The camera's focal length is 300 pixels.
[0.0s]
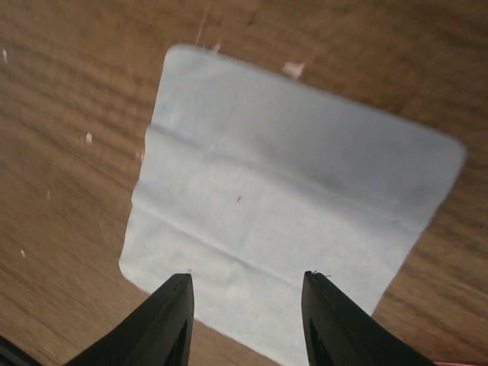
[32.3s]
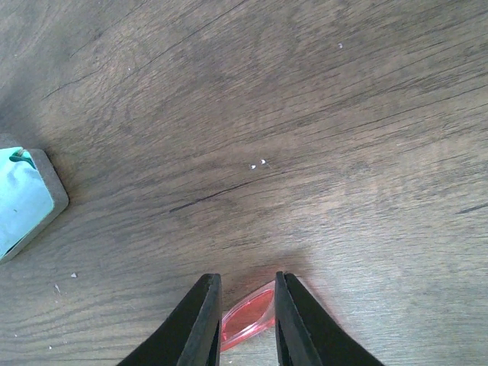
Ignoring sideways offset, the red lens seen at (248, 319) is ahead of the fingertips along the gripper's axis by 86 mm.
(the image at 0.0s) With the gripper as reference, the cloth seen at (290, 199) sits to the right.
